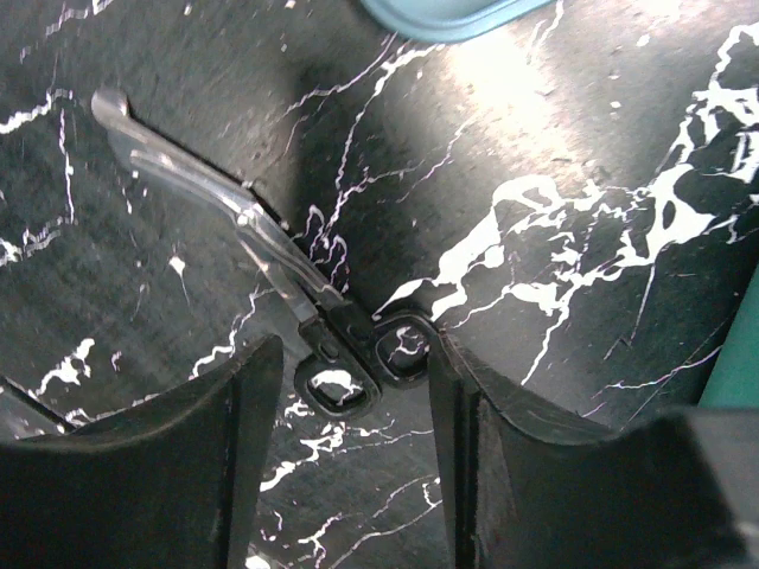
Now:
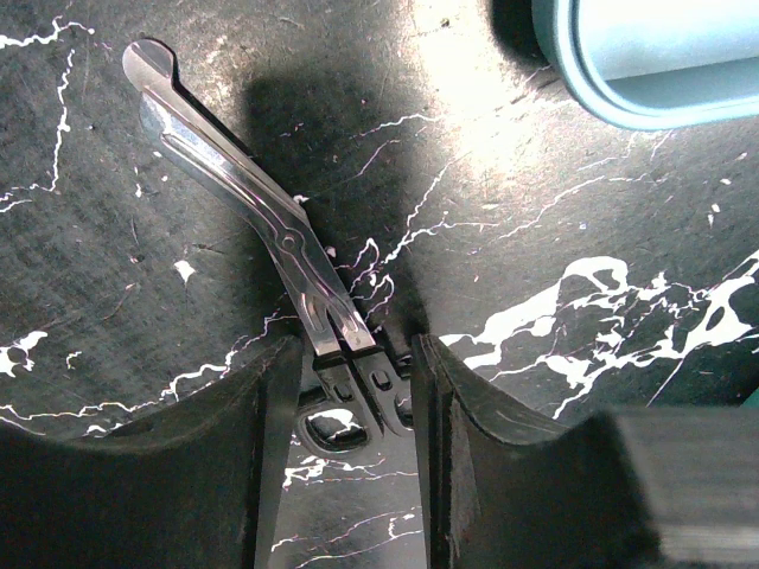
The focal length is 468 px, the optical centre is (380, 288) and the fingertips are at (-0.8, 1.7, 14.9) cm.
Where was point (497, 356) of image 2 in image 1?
[462, 295]
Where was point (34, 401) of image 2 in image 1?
[97, 403]
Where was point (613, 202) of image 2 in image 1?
[511, 123]
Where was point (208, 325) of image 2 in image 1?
[208, 311]
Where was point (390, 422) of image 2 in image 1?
[383, 376]
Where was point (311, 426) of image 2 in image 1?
[318, 394]
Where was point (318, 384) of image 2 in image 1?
[309, 348]
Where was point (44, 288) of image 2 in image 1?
[83, 302]
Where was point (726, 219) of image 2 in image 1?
[631, 112]
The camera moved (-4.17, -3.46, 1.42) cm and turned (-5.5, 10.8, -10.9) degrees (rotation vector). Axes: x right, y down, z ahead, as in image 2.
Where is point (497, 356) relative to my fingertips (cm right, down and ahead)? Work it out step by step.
Same point in image 1: (462, 295)
Lens distortion: small
Corrected for the turn = (462, 295) rotated by (5.5, -10.8, 10.9) degrees = (375, 257)
Shift in x = 375 - 497 = -122 px
Pixels from centre = 375 - 380 = -5 px
Depth = (focal length · move right - pixels from centre · move ahead) / shift = (468 · (-4.17) - (-5) · 1.42) / (-122) = (-1951.56 - (-7.1)) / (-122) = -1944.46 / (-122) = 15.9 cm
Right of the camera = (x - centre x) · depth / focal length = (497 - 380) · 15.9 / 468 = 4.0 cm
Down from the camera = (y - centre y) · depth / focal length = (356 - 288) · 15.9 / 468 = 2.3 cm
From the fingertips = (right, down, depth) - fingertips = (4.0, 2.3, 15.9) - (-0.8, 1.7, 14.9) = (4.8, 0.6, 1.0) cm
Would the fingertips close on that exact spot? maybe
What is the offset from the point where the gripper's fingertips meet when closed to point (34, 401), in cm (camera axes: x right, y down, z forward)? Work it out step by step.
Same point in image 1: (97, 403)
Lens distortion: small
Corrected for the turn = (97, 403) rotated by (5.5, -10.8, 10.9) degrees = (-51, 298)
Shift in y = 298 - 401 = -103 px
Pixels from centre = 298 - 288 = 10 px
Depth = (focal length · move down - pixels from centre · move ahead) / shift = (468 · (-3.46) - 10 · 1.42) / (-103) = (-1619.28 - 14.2) / (-103) = -1633.48 / (-103) = 15.9 cm
Right of the camera = (x - centre x) · depth / focal length = (34 - 380) · 15.9 / 468 = -11.8 cm
Down from the camera = (y - centre y) · depth / focal length = (401 - 288) · 15.9 / 468 = 3.8 cm
From the fingertips = (right, down, depth) - fingertips = (-11.8, 3.8, 15.9) - (-0.8, 1.7, 14.9) = (-11.0, 2.1, 1.0) cm
Would the fingertips close on that exact spot? no
